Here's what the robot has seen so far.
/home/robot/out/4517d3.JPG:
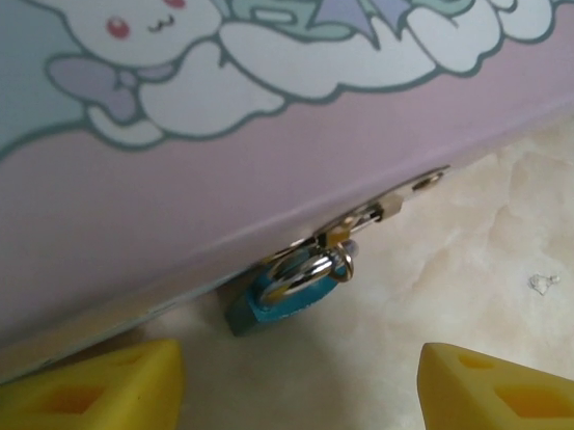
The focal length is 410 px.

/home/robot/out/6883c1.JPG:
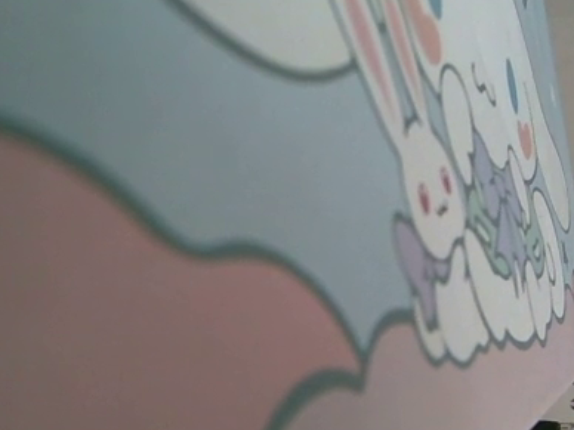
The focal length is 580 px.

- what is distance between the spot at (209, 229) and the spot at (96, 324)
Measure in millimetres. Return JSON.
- {"answer_mm": 13}
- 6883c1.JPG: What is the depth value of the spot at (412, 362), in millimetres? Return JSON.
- {"answer_mm": 68}
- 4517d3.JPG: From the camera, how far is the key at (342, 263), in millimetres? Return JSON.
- {"answer_mm": 86}
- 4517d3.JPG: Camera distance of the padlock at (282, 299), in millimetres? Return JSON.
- {"answer_mm": 88}
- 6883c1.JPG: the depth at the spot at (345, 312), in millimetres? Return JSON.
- {"answer_mm": 60}
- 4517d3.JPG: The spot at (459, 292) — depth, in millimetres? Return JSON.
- {"answer_mm": 132}
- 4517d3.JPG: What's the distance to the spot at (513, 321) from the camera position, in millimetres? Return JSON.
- {"answer_mm": 135}
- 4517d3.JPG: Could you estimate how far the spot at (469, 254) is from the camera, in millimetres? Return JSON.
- {"answer_mm": 139}
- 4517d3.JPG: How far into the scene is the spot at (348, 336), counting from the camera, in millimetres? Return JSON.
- {"answer_mm": 115}
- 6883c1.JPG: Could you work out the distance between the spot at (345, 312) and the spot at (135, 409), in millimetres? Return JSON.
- {"answer_mm": 26}
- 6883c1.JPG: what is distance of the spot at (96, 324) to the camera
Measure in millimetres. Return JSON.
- {"answer_mm": 40}
